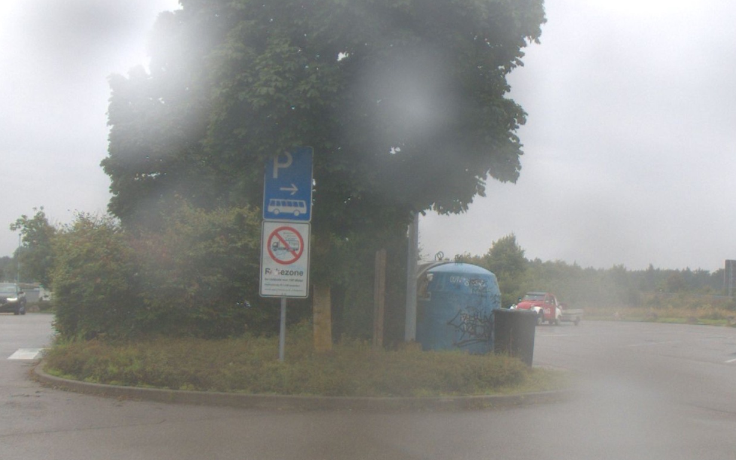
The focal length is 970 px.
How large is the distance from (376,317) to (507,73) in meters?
5.57

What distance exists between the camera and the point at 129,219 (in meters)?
22.3

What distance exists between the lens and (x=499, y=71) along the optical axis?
13924 mm

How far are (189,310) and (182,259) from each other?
0.81 m

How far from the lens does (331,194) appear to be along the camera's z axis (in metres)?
12.4

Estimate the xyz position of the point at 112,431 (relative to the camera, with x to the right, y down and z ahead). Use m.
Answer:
(-2.39, 1.80, 9.03)

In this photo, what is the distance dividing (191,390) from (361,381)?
1.96 m

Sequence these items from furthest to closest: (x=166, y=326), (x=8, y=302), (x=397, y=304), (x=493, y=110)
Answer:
(x=8, y=302) → (x=397, y=304) → (x=166, y=326) → (x=493, y=110)

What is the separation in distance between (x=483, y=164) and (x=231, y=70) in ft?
10.8

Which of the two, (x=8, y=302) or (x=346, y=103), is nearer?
(x=346, y=103)

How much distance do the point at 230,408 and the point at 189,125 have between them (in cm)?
1203

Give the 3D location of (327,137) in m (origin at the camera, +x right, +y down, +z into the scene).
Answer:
(-0.49, -1.05, 11.63)

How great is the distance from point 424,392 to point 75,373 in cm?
459

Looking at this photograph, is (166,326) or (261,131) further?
(166,326)

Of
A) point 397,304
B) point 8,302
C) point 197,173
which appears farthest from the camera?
point 8,302

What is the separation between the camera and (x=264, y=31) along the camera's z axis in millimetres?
12117

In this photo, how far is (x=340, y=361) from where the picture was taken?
11.9 m

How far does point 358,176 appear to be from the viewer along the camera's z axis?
39.3 ft

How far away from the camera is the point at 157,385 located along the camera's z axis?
450 inches

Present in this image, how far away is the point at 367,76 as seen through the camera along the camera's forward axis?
452 inches

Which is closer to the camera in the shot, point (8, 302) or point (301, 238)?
point (301, 238)

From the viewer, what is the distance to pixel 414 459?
7.93 m

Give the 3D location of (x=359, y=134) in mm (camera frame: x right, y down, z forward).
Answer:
(-100, -1093, 11712)
